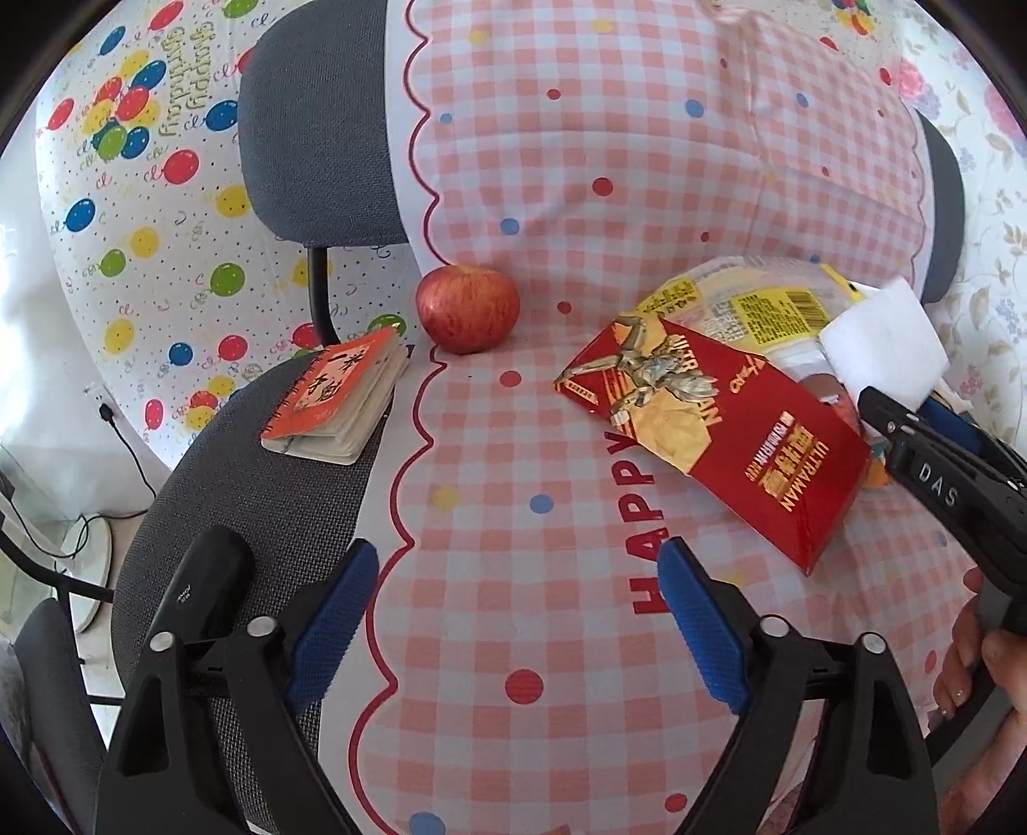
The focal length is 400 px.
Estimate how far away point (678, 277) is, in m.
0.269
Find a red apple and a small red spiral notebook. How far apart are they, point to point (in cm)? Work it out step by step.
Red apple: pixel (467, 310), depth ≈ 27.1 cm
Small red spiral notebook: pixel (337, 402), depth ≈ 22.1 cm
Offset in the image plane ≈ 10.1 cm
Depth offset = 27.1 - 22.1 = 5.0 cm
Total distance = √(offset in the image plane² + depth offset²) = √(10.1² + 5.0²) = 11.3 cm
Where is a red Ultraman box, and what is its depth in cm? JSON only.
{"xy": [726, 437], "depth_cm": 18.0}
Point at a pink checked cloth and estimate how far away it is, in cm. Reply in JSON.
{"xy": [578, 212], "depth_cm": 26.0}
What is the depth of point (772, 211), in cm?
24.0
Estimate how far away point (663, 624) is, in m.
0.150
